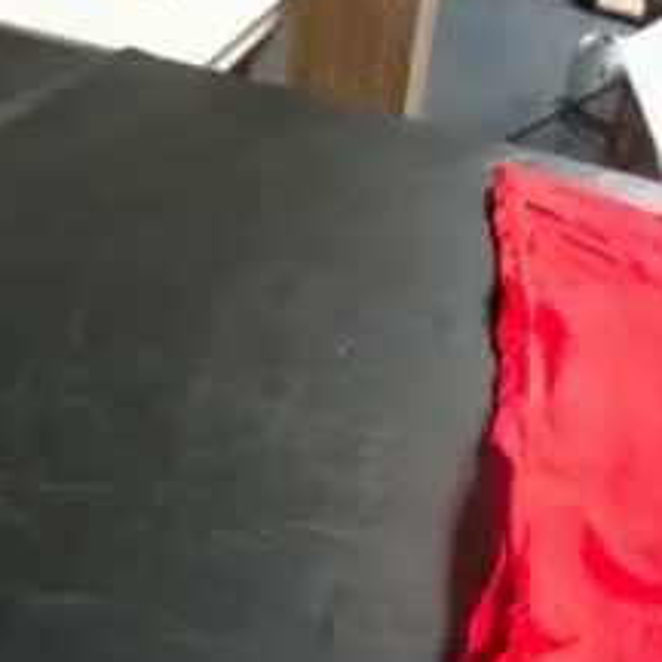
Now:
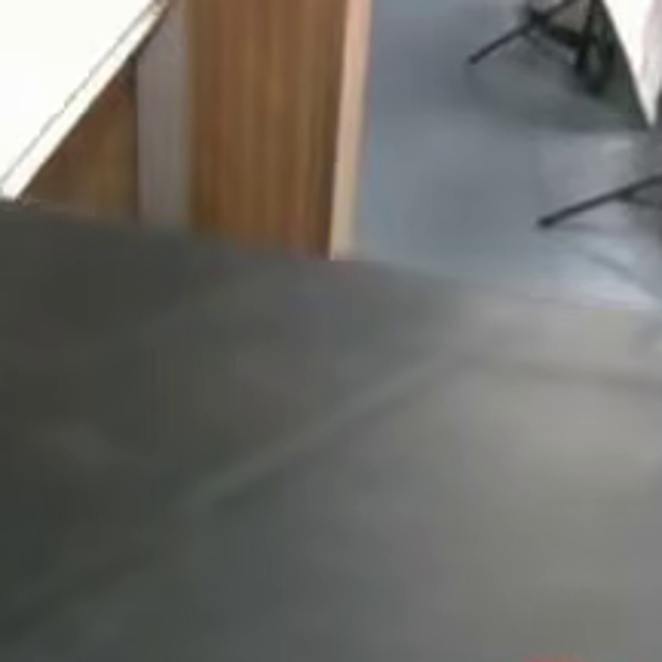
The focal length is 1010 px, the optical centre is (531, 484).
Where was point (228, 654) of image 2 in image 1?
[351, 246]
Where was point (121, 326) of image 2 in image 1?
[282, 129]
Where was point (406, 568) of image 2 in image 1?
[448, 236]
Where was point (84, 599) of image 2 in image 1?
[274, 217]
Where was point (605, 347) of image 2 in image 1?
[580, 180]
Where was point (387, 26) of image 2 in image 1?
[438, 107]
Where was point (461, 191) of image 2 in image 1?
hidden
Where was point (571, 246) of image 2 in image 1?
hidden
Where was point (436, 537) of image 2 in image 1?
[467, 229]
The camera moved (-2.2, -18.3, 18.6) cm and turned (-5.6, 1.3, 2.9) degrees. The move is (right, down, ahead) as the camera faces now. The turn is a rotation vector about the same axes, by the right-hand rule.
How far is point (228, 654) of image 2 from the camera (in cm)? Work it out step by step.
Same point in image 1: (351, 246)
Lens distortion: small
With the camera's turn undone = (351, 246) rotated by (5.6, -1.3, -2.9) degrees = (307, 148)
Shift in y = 148 - 654 = -506 px
Pixels from centre = 148 - 484 = -336 px
Depth = (focal length * move down - pixels from centre * move ahead) / shift = (1010 * (-18.3) - (-336) * 18.6) / (-506) = (-18483 - (-6249.6)) / (-506) = -12233.4 / (-506) = 24.2 cm
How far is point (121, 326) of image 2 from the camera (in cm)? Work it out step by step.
Same point in image 1: (282, 129)
Lens distortion: small
With the camera's turn undone = (282, 129) rotated by (5.6, -1.3, -2.9) degrees = (226, 26)
Shift in y = 26 - 326 = -300 px
Pixels from centre = 26 - 484 = -458 px
Depth = (focal length * move down - pixels from centre * move ahead) / shift = (1010 * (-18.3) - (-458) * 18.6) / (-300) = (-18483 - (-8518.8)) / (-300) = -9964.2 / (-300) = 33.2 cm
